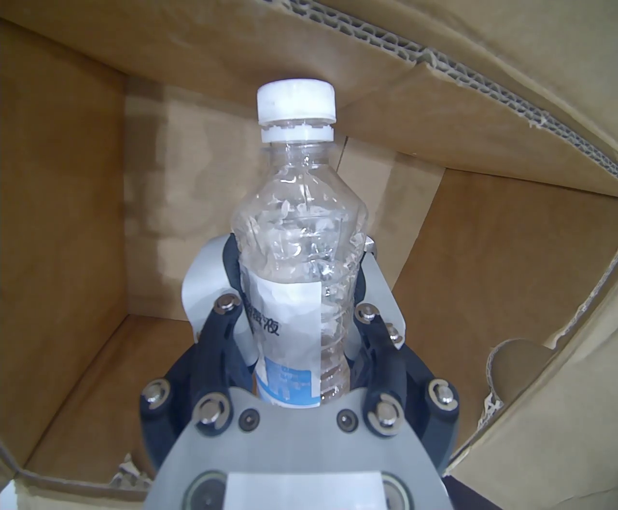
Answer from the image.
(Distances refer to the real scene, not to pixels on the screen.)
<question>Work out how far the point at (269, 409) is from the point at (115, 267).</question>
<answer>0.223 m</answer>
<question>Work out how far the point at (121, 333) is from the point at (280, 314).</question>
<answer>0.223 m</answer>
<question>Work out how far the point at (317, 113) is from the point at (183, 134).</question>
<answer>0.151 m</answer>
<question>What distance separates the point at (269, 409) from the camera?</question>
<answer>0.060 m</answer>
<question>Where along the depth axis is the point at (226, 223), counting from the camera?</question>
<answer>0.224 m</answer>
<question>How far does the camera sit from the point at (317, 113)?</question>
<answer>0.088 m</answer>
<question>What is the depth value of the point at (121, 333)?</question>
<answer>0.229 m</answer>
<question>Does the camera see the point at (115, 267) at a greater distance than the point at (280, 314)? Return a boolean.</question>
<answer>True</answer>
